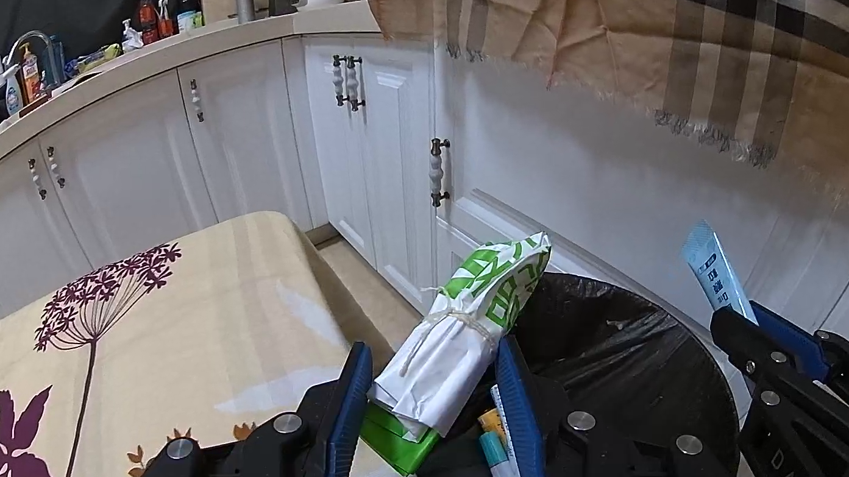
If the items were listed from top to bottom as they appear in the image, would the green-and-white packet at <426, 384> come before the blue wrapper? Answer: no
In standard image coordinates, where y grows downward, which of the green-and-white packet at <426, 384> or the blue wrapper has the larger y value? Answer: the green-and-white packet
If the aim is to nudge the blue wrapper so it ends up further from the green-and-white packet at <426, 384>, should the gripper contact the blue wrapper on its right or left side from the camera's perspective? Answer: left
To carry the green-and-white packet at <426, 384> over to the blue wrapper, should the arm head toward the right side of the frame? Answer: yes
